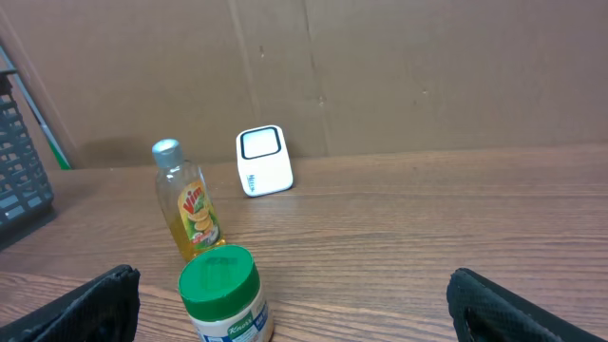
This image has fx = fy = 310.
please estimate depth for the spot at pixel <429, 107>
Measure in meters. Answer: about 0.55m
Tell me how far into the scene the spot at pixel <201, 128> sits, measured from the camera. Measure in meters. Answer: about 0.72m
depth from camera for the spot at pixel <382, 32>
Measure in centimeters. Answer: about 52cm
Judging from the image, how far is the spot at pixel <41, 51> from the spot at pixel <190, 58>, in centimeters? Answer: about 44cm
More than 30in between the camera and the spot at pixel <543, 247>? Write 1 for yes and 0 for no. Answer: 0
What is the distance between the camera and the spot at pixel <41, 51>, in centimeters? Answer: about 77cm
